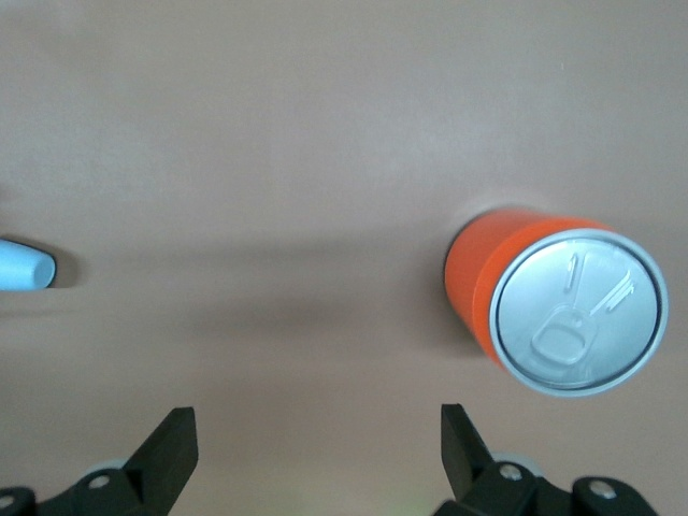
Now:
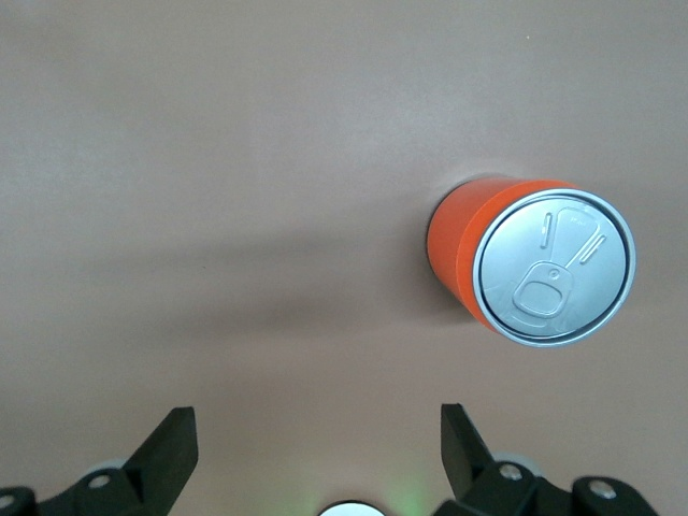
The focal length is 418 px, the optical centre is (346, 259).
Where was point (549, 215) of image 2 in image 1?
[575, 257]
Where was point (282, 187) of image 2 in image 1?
[299, 206]
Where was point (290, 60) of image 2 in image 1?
[316, 79]
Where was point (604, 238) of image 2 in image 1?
[634, 285]
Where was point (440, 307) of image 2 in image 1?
[454, 339]
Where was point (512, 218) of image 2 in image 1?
[535, 258]
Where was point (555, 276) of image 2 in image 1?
[578, 323]
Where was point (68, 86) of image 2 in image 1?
[96, 95]
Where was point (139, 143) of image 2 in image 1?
[160, 154]
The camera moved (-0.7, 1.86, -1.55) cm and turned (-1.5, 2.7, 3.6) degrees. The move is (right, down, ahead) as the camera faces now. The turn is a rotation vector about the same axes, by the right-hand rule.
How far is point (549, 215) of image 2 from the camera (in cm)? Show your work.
Match in image 1: (575, 257)
Lens distortion: small
Without the rotation = (575, 257) rotated by (1.5, -2.7, -3.6) degrees = (549, 233)
Parallax in y = 233 − 215 = 18 px
Pixels from centre = 233 − 259 = -26 px
Depth = (focal length × move down − pixels from centre × move ahead) ÷ parallax = (418 × 1.86 − (-26) × (-1.55)) ÷ 18 = (777.48 − 40.3) ÷ 18 = 737.18 ÷ 18 = 41.0 cm
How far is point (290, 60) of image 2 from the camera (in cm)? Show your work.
Match in image 1: (316, 79)
Lens distortion: small
Without the rotation = (316, 79) rotated by (1.5, -2.7, -3.6) degrees = (284, 68)
Parallax in y = 68 − 60 = 8 px, too small to triangulate
Depth by eye ≈ 56.7 cm
